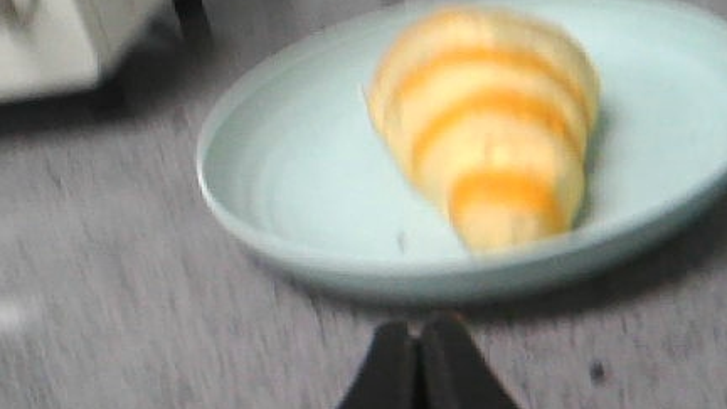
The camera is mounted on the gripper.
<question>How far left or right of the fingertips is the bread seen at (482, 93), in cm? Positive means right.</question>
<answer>+2.1</answer>
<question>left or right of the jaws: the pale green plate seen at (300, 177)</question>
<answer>left</answer>
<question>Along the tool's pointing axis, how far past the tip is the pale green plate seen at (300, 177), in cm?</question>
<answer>19.6</answer>
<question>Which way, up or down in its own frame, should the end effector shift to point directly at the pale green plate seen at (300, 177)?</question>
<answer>down</answer>
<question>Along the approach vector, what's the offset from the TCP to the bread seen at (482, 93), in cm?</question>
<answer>15.8</answer>
